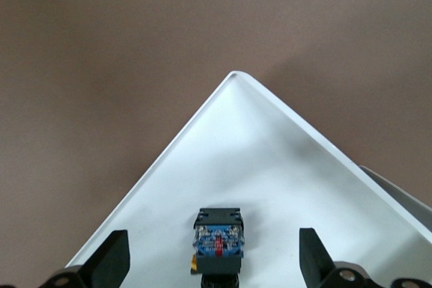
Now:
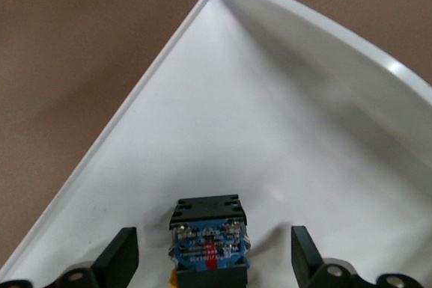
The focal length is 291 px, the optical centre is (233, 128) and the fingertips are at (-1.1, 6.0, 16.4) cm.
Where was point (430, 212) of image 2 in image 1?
[375, 230]
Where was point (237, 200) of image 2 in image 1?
[239, 213]
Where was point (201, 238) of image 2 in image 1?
[213, 236]
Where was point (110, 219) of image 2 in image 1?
[154, 218]
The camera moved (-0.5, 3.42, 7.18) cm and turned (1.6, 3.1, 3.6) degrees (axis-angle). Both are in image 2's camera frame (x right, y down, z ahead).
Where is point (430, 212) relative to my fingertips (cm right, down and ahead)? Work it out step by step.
Match in image 1: (375, 230)
Lens distortion: small
Without the rotation = (375, 230) rotated by (-1.6, -3.1, -3.6) degrees = (363, 228)
Parallax in x = 363 - 430 = -67 px
Pixels from centre = 363 - 233 = 130 px
Depth = (focal length * move right - pixels from centre * move ahead) / parallax = (291 * (-0.5) - 130 * 7.18) / (-67) = (-145.5 - 933.4) / (-67) = -1078.9 / (-67) = 16.1 cm
Right of the camera: about 11.1 cm
Down from the camera: about 4.7 cm
From the fingertips = (right, down, depth) - fingertips = (11.1, 4.7, 16.1) - (-1.1, 6.0, 16.4) = (12.2, -1.3, -0.3) cm
If I closed now, would that point be between the fingertips? no
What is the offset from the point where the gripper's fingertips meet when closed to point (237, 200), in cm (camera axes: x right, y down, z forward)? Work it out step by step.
Match in image 1: (239, 213)
Lens distortion: small
Without the rotation = (239, 213) rotated by (-1.6, -3.1, -3.6) degrees = (229, 222)
Parallax in y = 222 - 200 = 22 px
Pixels from centre = 222 - 128 = 94 px
Depth = (focal length * move down - pixels from centre * move ahead) / parallax = (291 * 3.42 - 94 * 7.18) / 22 = (995.22 - 674.92) / 22 = 320.3 / 22 = 14.6 cm
Right of the camera = (x - centre x) * depth / focal length = (237 - 233) * 14.6 / 291 = 0.2 cm
Down from the camera = (y - centre y) * depth / focal length = (200 - 128) * 14.6 / 291 = 3.6 cm
From the fingertips = (right, down, depth) - fingertips = (0.2, 3.6, 14.6) - (-1.1, 6.0, 16.4) = (1.3, -2.4, -1.8) cm
If I closed now, would that point be between the fingertips? no
